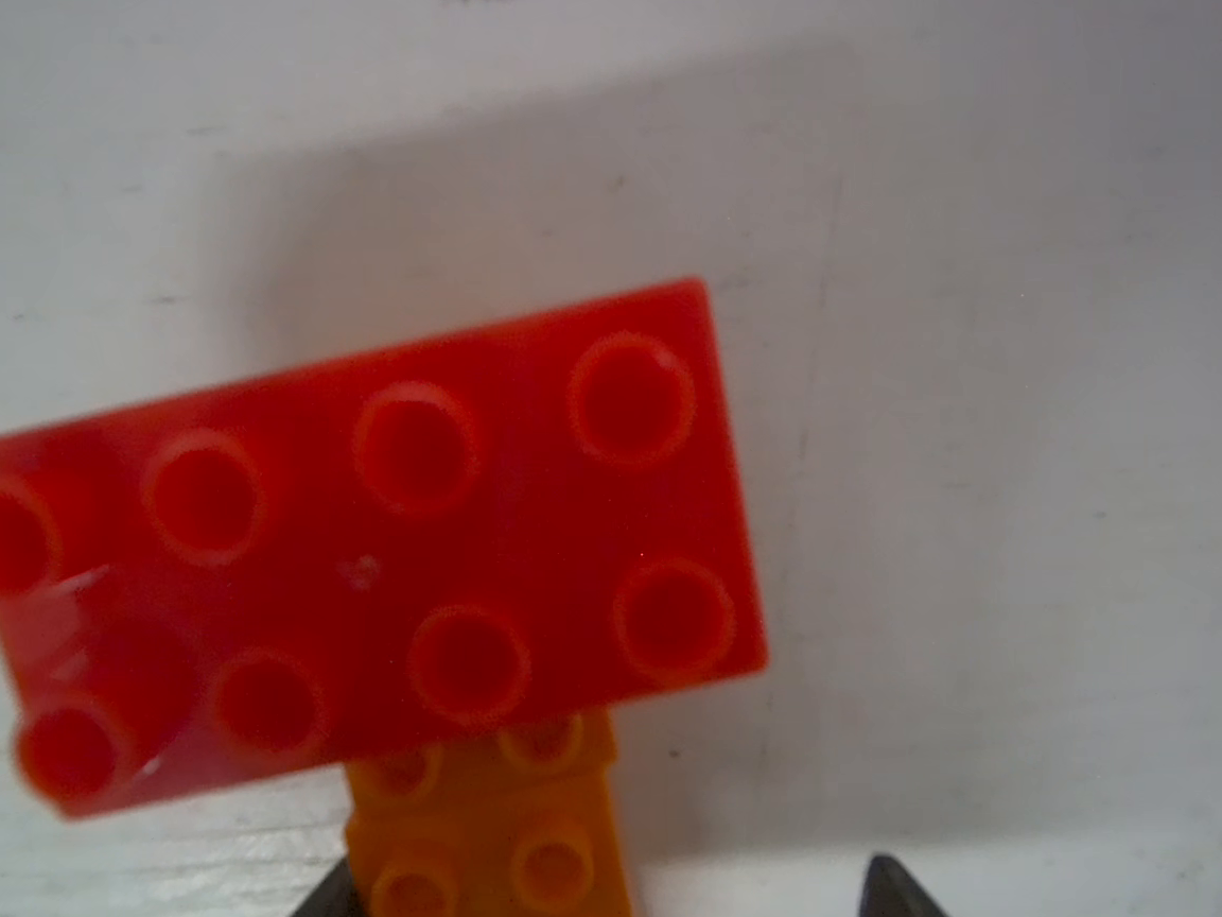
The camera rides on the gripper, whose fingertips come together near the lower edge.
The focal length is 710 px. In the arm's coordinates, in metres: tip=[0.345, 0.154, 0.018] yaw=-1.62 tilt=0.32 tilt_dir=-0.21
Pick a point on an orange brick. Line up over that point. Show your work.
Orange brick: at (518, 916)
Where the gripper would land: (609, 896)
Gap right in the picture ≈ -0.011 m
Gap up in the picture ≈ 0.006 m, after correcting for the viewing angle (in raw pixels, the point is below the landing spot)
Picture right, in the arm's axes = (cos(yaw), sin(yaw)) = (cos(-1.62), sin(-1.62)) = (-0.049, -0.999)
Picture up, in the arm's axes = (-sin(yaw), cos(yaw)) = (0.999, -0.049)
Move = gap right × picture right + gap up × picture up = -0.011 × (-0.049, -0.999) + 0.006 × (0.999, -0.049) = (0.007, 0.011) m
Target = tip + move = (0.345, 0.154) + (0.007, 0.011) = (0.352, 0.165) m
Distance to move = √(0.007² + 0.011²) = 0.013 m
Lined up before the move (within 0.02 m)? 0.013 < 0.02, so yes
